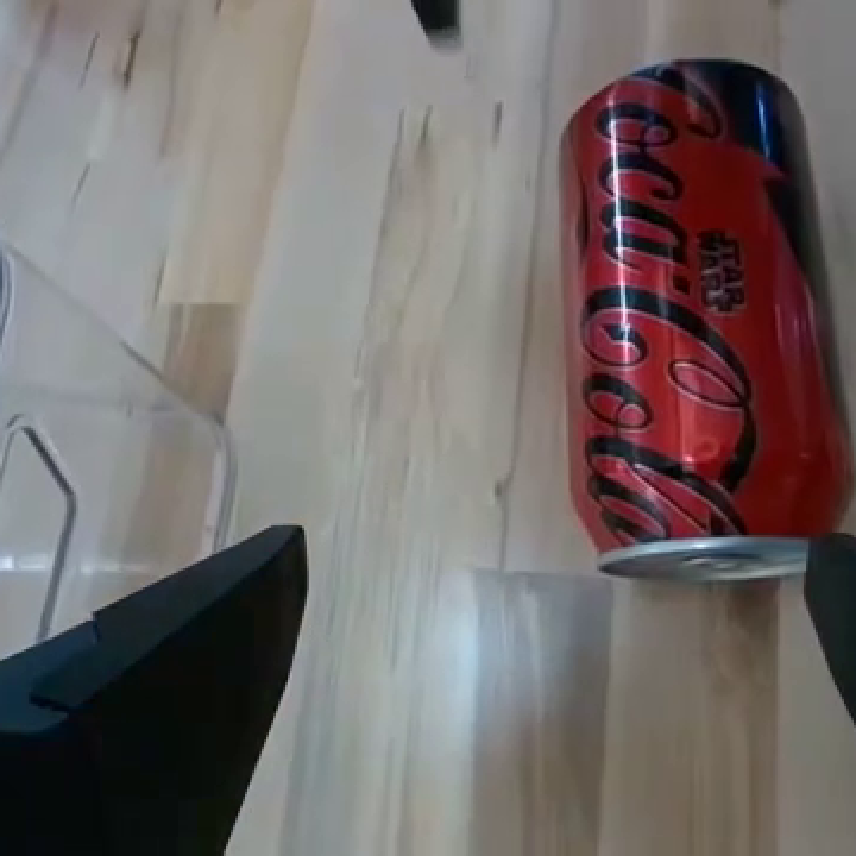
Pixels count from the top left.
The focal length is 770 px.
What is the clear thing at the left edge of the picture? A transparent plastic container
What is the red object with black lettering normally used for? Holding a soft drink
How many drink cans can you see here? There is one drink can.
Could you tell me the width of the can @ x=702, y=322, in centimeters? My estimate is 5.7cm.
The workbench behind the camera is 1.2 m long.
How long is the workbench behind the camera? 1.2 m
